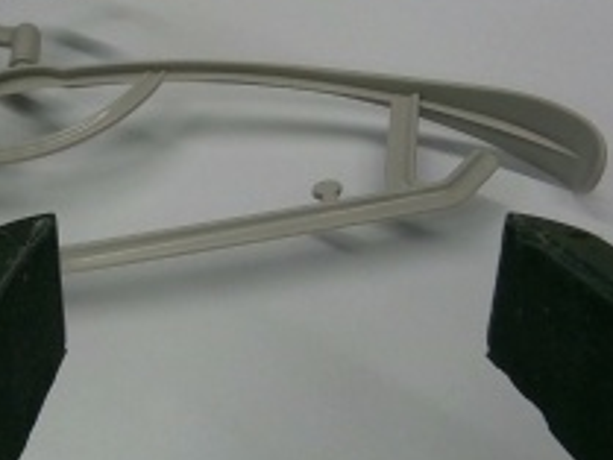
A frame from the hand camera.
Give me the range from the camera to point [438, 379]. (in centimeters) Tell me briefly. Along the camera's viewing axis, point [438, 379] is 19.7 centimeters out.
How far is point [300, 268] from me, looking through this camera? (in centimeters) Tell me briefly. The depth of point [300, 268] is 22.5 centimeters.
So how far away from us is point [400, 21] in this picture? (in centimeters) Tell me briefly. The depth of point [400, 21] is 31.8 centimeters.
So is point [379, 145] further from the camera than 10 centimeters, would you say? Yes.
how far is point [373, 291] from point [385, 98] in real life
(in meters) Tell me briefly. A straight line from point [385, 98] to point [373, 291] would be 0.088 meters long.
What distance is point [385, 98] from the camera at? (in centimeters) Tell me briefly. Point [385, 98] has a depth from the camera of 26.4 centimeters.
